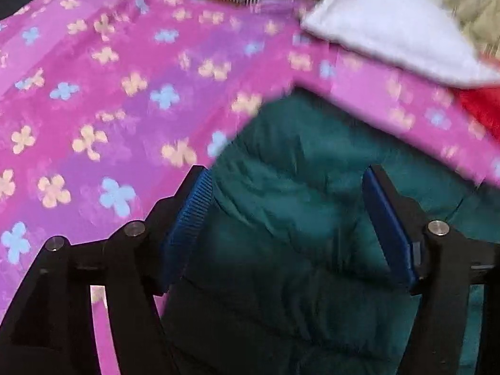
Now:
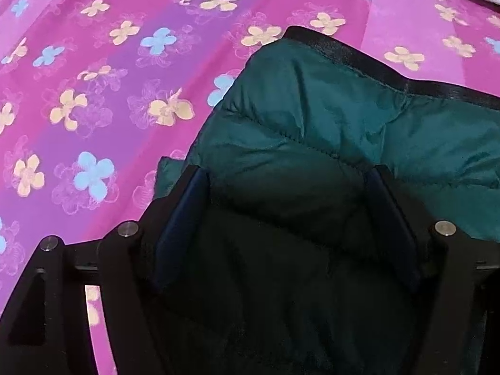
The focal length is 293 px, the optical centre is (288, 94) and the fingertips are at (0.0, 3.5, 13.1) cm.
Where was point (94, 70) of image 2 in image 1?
[111, 113]
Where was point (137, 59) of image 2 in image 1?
[149, 110]
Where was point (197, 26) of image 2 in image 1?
[196, 89]
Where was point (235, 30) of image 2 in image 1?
[227, 97]
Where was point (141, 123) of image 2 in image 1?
[156, 161]
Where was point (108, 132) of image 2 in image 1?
[128, 165]
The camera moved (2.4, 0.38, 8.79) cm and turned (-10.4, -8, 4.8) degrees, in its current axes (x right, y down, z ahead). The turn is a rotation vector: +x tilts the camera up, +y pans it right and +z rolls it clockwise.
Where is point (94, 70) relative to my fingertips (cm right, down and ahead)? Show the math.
Match in image 1: (111, 113)
Lens distortion: too large to triangulate
Estimated depth ~ 24.1 cm
Right of the camera ~ -19.0 cm
Down from the camera ~ -2.3 cm
Offset = (right, down, depth) - fingertips = (-19.0, -2.3, 24.1) - (0.0, 3.5, 13.1) = (-19.0, -5.8, 11.0) cm
Between the fingers? no
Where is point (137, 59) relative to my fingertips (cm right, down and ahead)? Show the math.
Match in image 1: (149, 110)
Lens distortion: significant, but it mostly cancels in the depth
With the camera's turn undone = (149, 110) rotated by (10.4, 8, -4.8) degrees = (196, 67)
Parallax in x = 196 - 137 = 59 px
Pixels from centre = 196 - 288 = -92 px
Depth = (focal length * move right - pixels from centre * move ahead) / parallax = (293 * 2.4 - (-92) * 8.79) / 59 = (703.2 - (-808.68)) / 59 = 1511.88 / 59 = 25.6 cm
Right of the camera ~ -14.6 cm
Down from the camera ~ -3.3 cm
Offset = (right, down, depth) - fingertips = (-14.6, -3.3, 25.6) - (0.0, 3.5, 13.1) = (-14.6, -6.8, 12.5) cm
Between the fingers? no
